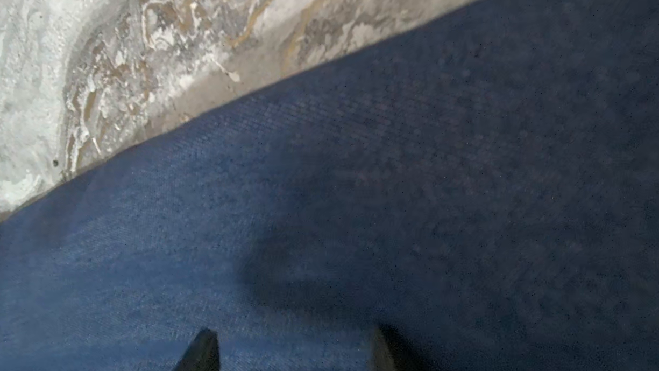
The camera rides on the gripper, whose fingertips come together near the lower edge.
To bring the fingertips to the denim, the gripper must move 2.2 centimeters right, 3.9 centimeters up and 1.1 centimeters forward.
